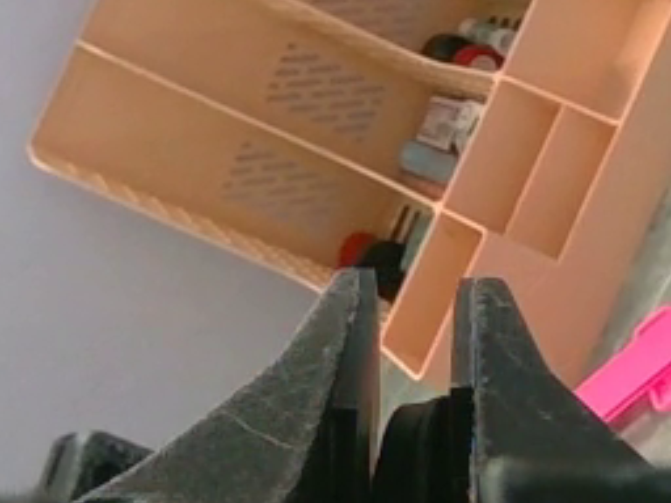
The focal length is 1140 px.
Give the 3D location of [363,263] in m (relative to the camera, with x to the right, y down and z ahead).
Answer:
(0.022, 0.008, 0.838)

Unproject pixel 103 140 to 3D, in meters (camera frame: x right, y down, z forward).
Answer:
(-0.157, -0.078, 0.806)

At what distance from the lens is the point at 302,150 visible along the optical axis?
2.806ft

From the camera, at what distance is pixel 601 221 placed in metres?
0.588

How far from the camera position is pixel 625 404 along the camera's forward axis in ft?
1.773

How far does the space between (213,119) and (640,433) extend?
0.410 meters

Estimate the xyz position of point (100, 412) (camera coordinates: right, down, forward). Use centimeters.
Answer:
(-16.8, 11.6, 87.4)

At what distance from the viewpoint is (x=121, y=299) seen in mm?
872

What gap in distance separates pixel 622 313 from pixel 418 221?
0.261 m

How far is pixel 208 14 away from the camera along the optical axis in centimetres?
80.6

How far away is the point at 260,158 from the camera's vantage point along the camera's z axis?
2.773ft

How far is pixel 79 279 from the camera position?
33.91 inches

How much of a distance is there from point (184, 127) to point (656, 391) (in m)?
0.420

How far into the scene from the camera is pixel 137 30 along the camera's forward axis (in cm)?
79.5

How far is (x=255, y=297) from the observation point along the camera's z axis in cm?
90.7

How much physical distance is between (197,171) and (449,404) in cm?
74.3

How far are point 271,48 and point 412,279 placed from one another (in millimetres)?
268

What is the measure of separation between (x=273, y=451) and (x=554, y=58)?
564 millimetres
